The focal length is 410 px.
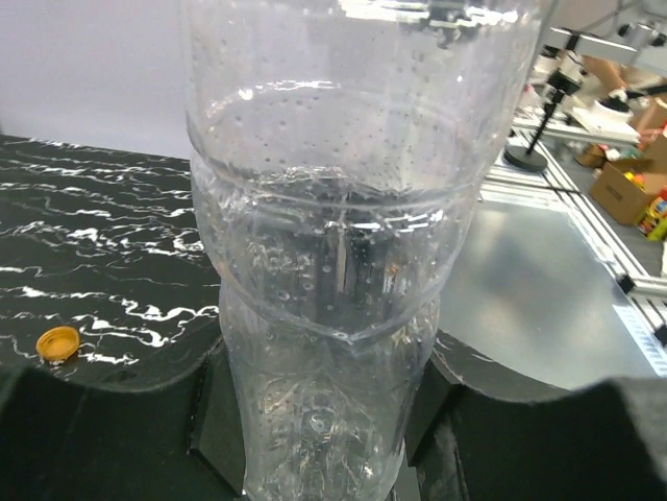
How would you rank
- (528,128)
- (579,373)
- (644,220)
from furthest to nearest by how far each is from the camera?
(644,220), (528,128), (579,373)

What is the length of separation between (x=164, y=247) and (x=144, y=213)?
9.6 centimetres

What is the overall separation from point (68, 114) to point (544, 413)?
100.0cm

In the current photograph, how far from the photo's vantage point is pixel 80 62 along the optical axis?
2.469 ft

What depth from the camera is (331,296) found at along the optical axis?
3.40 inches

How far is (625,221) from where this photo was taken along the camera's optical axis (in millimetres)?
2556

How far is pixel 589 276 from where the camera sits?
72.9cm

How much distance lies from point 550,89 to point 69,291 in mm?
1072

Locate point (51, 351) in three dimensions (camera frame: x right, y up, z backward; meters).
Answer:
(-0.326, -0.111, -0.463)

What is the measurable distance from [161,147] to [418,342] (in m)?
0.885

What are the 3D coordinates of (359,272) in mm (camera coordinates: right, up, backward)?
(5, -4, -85)

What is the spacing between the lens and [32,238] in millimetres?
594

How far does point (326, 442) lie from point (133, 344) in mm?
458

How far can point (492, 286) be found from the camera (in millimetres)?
666

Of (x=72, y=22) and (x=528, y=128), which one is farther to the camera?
(x=528, y=128)

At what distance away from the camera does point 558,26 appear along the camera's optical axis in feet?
2.554

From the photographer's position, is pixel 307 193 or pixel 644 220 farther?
pixel 644 220

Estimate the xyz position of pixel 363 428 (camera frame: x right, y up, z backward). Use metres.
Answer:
(0.007, -0.044, -0.103)

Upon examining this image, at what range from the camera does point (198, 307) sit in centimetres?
54.6

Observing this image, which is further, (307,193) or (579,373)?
(579,373)

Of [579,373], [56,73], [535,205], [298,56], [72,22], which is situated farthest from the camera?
[535,205]

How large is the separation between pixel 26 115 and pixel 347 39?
100.8cm

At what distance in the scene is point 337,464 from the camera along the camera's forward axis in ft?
0.349
